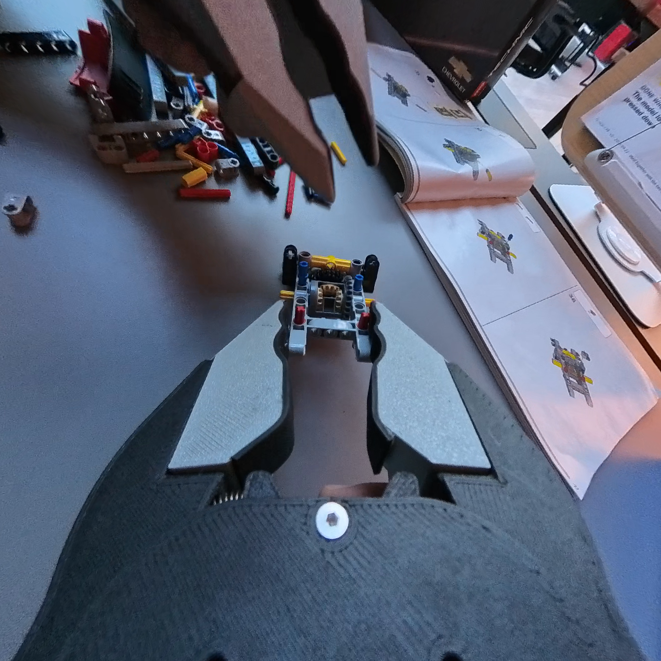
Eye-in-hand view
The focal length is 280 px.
Along the camera's viewing axis, the surface at 619,317 is 0.32 metres out.
Relative to the camera, the surface at 133,43 sits at a depth of 0.19 metres.
The camera is separated from the surface at 659,551 by 0.21 metres.
Measured from the camera, the closer of the surface at 393,494 and the surface at 648,49 is the surface at 393,494.
As the crow flies, the surface at 133,43 to the surface at 659,551 is 0.53 metres.
The surface at 638,631 and the surface at 263,232 sit about 0.35 metres from each other.
